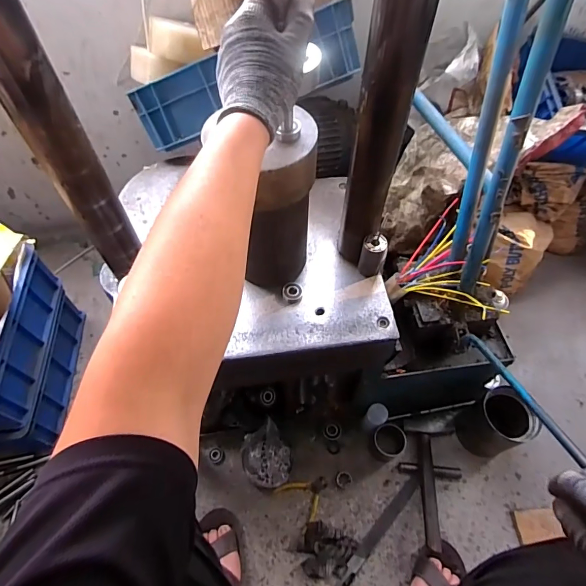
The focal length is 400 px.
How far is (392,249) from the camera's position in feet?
2.788

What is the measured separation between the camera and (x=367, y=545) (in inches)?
33.35

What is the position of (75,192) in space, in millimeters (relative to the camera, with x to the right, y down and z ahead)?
(-283, -130, 514)

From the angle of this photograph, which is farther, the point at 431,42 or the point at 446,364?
the point at 431,42

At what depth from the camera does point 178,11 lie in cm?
89.0

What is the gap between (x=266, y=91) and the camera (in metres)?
0.371

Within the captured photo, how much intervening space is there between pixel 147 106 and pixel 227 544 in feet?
2.939

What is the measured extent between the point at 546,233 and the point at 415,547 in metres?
0.875

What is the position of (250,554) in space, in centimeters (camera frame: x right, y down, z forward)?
(-9.1, 55.3, 83.7)

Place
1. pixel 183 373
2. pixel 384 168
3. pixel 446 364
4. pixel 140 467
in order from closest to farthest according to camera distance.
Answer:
1. pixel 140 467
2. pixel 183 373
3. pixel 384 168
4. pixel 446 364

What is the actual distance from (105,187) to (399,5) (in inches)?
16.26

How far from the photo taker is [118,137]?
110.3cm

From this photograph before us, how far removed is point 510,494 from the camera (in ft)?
2.959

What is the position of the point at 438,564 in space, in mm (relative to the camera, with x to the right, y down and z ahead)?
(297, 556, 810)

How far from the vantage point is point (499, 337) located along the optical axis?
836mm

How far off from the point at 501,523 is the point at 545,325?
1.803ft

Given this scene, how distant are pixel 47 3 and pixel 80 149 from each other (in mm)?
620

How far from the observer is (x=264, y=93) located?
37.0cm

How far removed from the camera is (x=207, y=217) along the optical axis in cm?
31.0

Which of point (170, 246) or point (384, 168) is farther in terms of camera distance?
point (384, 168)

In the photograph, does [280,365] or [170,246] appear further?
[280,365]

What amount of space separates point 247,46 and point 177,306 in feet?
0.856

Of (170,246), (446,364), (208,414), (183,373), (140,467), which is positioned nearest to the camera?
(140,467)
